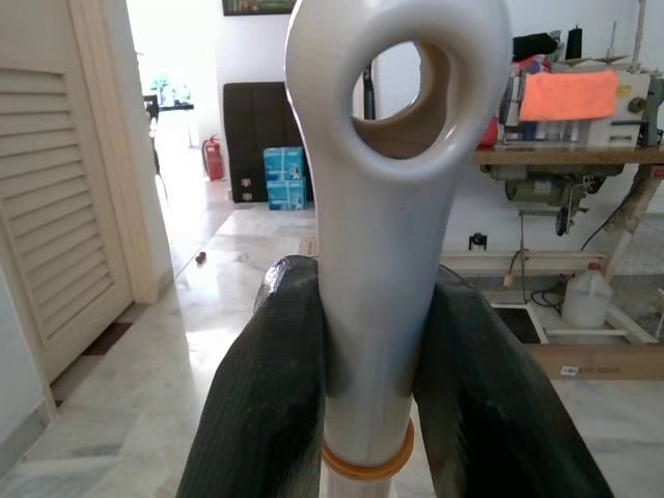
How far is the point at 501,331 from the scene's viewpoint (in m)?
0.070

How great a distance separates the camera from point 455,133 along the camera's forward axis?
0.203ft

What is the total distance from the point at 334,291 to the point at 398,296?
1.1 centimetres

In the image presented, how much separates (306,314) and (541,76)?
129.6cm

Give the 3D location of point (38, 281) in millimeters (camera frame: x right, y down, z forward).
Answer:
(-862, 99, 1209)

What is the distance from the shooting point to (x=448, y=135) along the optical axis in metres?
0.062

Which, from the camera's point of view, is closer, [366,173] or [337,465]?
[366,173]

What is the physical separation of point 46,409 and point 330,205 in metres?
1.350

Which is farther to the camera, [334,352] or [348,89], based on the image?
[334,352]

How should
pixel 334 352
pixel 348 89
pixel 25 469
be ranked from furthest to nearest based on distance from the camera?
1. pixel 25 469
2. pixel 334 352
3. pixel 348 89

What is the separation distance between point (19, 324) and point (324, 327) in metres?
1.222

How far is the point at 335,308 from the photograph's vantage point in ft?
0.238

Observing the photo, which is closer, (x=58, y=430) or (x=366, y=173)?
(x=366, y=173)

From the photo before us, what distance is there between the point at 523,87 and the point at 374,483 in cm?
127.4

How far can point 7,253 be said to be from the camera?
1033mm

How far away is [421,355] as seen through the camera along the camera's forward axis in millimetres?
81

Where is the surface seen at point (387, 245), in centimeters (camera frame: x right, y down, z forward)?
(0.8, 0.0, 6.3)

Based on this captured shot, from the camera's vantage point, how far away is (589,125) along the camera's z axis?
47.53 inches

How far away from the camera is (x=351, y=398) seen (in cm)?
8.3

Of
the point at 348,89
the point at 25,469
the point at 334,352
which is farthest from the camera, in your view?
the point at 25,469

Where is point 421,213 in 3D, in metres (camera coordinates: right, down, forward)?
(0.012, -0.005, 0.062)

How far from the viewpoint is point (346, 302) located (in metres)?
0.070

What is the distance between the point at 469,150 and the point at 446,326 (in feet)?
0.097
